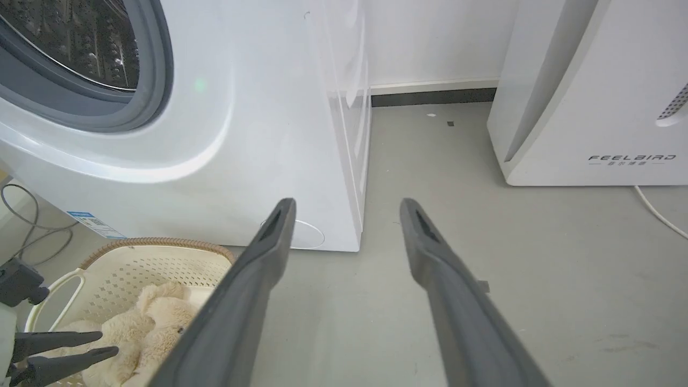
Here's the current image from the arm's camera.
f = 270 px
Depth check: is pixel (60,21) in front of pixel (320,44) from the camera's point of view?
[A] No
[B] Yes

[A] No

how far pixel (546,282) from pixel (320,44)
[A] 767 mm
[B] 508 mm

[B] 508 mm

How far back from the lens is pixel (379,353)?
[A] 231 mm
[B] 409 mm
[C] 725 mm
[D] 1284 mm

[B] 409 mm

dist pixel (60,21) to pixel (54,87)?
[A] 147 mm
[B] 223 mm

[A] 147 mm

